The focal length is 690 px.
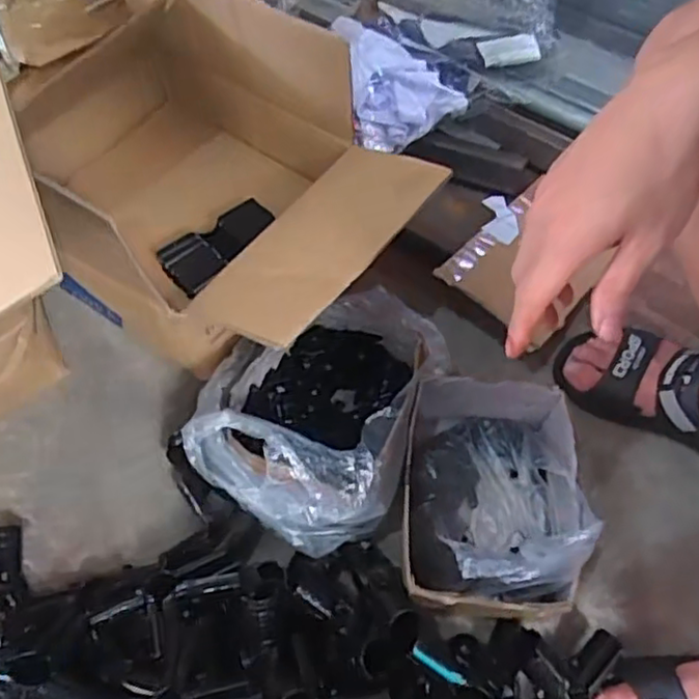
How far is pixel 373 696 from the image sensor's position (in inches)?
20.68

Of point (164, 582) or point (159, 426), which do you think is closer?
point (164, 582)

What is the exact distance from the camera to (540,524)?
65.1 centimetres

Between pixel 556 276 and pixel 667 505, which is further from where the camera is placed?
pixel 667 505

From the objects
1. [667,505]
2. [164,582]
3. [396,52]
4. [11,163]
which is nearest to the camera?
[11,163]

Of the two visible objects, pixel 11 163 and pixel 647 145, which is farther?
pixel 11 163

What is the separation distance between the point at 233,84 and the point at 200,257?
0.204 meters

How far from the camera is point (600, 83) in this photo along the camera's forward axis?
87.5 centimetres

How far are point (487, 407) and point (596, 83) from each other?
46.2cm

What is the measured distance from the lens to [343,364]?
29.39 inches

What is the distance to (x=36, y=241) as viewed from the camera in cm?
47.6

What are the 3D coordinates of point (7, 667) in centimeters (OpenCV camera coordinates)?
(-26.2, 24.3, 52.8)

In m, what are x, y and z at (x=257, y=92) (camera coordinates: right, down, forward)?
(-0.101, -0.283, 0.760)

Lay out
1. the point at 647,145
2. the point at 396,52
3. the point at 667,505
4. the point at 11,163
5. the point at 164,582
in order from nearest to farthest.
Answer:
the point at 647,145 → the point at 11,163 → the point at 164,582 → the point at 667,505 → the point at 396,52

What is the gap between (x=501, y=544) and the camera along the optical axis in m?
0.663

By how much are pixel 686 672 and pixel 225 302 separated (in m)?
0.507

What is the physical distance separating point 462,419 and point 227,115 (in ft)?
1.507

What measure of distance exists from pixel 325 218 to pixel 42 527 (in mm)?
418

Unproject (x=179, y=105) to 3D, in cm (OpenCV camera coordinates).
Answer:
(-20.5, -29.5, 83.3)

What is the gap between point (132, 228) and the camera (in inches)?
30.69

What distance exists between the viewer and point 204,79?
0.815m

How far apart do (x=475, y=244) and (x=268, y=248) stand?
0.283 m

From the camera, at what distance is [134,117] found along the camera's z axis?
2.694 feet
